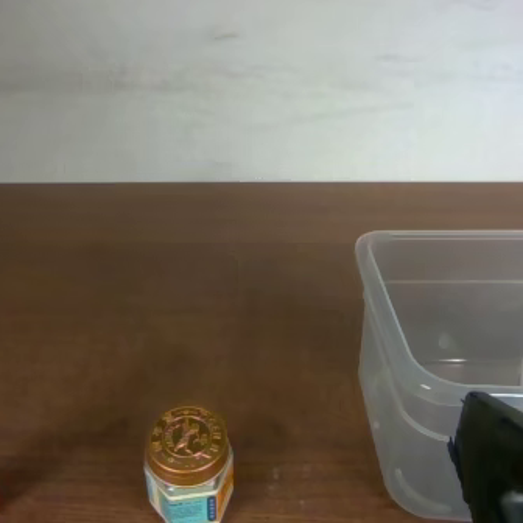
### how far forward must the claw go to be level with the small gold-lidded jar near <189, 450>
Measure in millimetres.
100 millimetres.

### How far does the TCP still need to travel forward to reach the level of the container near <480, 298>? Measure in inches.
7.6 inches.

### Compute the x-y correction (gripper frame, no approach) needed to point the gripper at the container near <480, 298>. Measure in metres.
To center the container near <480, 298> on the tool axis, the gripper moves 0.162 metres to the right and 0.094 metres down.

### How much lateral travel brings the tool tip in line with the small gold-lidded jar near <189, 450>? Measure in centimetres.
Best guess: 1.2 centimetres to the left.

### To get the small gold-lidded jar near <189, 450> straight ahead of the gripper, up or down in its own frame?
For pointing at the small gold-lidded jar near <189, 450>, the required vertical shift in the tool frame is down.

